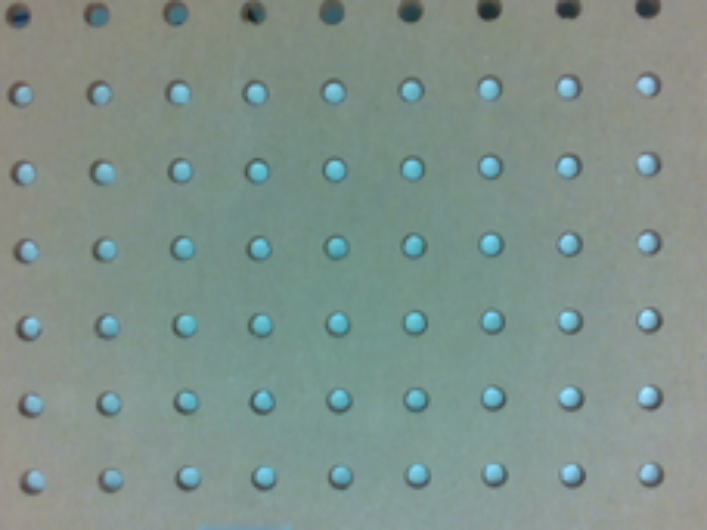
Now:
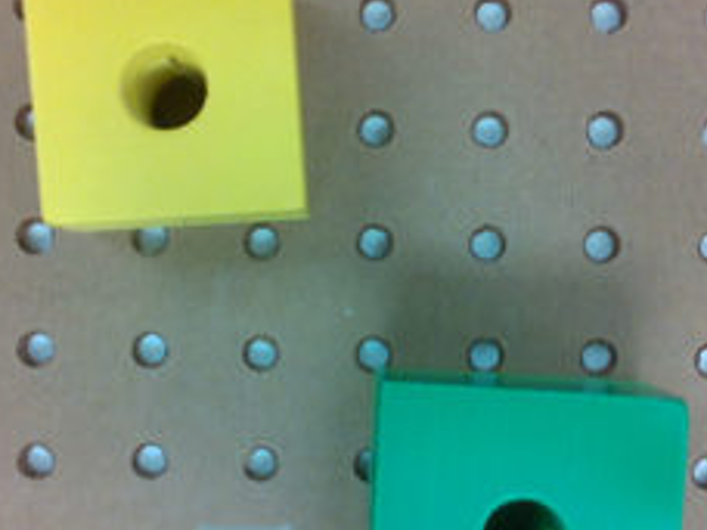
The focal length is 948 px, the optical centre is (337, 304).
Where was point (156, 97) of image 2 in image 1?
out of view
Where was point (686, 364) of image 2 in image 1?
out of view
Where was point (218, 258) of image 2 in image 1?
out of view
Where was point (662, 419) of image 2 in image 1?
out of view
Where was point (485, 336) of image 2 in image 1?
out of view
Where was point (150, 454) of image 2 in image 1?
out of view
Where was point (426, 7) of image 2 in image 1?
out of view
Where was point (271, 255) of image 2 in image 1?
out of view
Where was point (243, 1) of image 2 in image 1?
out of view
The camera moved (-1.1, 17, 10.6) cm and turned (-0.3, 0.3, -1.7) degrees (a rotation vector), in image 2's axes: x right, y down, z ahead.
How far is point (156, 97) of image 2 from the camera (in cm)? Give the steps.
In image 1: out of view, so can't triangulate
Estimated depth: about 20.5 cm
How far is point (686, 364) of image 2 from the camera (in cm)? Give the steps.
In image 1: out of view, so can't triangulate
Estimated depth: about 21.4 cm
